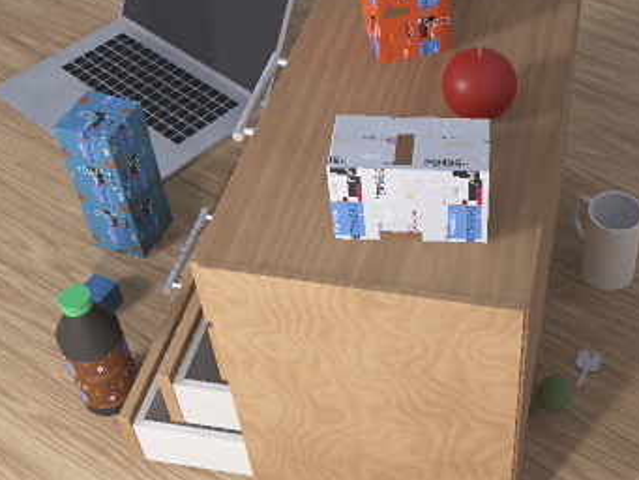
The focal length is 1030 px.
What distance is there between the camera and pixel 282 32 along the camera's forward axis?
1435 mm

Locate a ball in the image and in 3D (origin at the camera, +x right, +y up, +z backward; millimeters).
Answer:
[553,394], at (250, -167, -1090)

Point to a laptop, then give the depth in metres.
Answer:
(175, 38), 1.581 metres

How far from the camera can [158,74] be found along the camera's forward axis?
5.105ft

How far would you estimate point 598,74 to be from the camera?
1.493 metres

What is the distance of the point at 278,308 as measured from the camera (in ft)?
2.797

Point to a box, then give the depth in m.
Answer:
[115,173], 1.221 m

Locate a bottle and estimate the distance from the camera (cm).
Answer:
[94,351], 109.7 cm

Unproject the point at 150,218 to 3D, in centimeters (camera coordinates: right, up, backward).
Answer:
(-20.4, 2.8, -131.4)

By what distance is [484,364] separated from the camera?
838 millimetres

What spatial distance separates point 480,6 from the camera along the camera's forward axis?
1.043m

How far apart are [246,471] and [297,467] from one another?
78 mm

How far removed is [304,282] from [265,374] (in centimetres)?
14.5

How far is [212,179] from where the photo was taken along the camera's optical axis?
1.414 metres

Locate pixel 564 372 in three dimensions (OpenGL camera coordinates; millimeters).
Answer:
(277, -151, -1150)

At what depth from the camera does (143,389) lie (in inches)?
43.14
